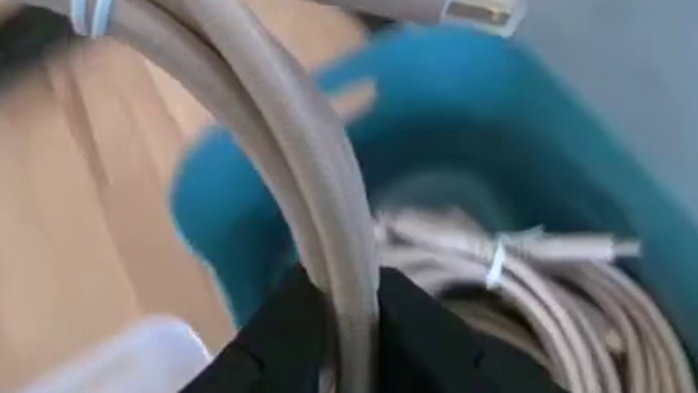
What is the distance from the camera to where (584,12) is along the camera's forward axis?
59.33 inches

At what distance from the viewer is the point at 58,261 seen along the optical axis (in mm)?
427

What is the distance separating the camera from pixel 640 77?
1395 millimetres

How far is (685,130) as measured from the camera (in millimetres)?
1316

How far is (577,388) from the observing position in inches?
10.42

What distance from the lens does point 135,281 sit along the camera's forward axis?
407 millimetres

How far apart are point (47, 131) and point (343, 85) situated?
0.303m

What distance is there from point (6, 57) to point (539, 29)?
1.280m

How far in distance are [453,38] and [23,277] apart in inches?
13.51

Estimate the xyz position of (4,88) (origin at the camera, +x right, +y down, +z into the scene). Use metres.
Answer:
(-0.311, -0.097, 0.519)

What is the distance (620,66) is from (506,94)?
1.244 metres

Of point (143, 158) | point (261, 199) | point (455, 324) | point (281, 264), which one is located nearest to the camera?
point (455, 324)

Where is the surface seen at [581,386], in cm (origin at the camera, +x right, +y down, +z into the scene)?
(9.6, 7.9, 26.5)

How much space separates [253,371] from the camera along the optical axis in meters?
0.067

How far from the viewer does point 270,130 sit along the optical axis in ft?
0.302

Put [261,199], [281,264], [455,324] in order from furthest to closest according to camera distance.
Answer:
[281,264] > [261,199] > [455,324]

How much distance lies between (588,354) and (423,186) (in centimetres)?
15.8

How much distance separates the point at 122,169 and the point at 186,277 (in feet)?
0.370

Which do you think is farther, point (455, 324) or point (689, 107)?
point (689, 107)

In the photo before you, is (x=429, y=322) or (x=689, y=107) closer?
(x=429, y=322)

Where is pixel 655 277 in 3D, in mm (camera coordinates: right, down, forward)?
(129, 35, 272)

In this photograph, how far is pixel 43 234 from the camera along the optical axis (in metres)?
0.441

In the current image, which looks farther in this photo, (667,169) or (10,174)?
(667,169)
